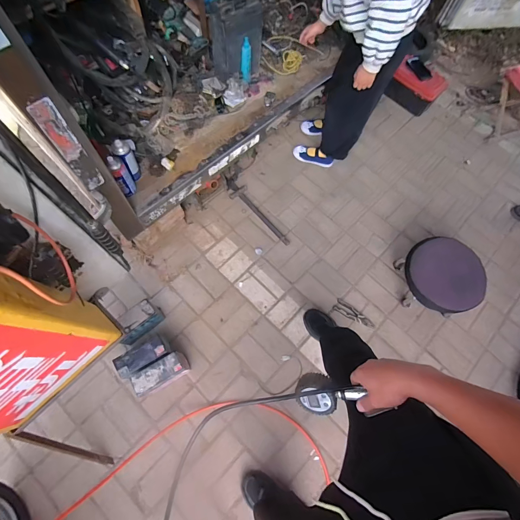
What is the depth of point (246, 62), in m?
1.286
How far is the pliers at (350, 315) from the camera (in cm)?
136.4
